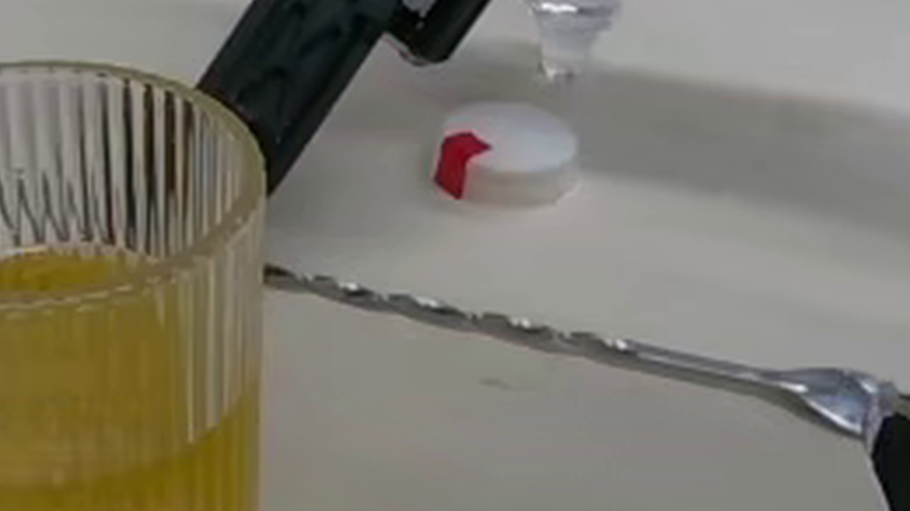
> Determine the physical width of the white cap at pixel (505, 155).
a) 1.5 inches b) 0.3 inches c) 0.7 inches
a
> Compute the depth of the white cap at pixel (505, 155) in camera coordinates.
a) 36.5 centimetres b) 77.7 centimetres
a
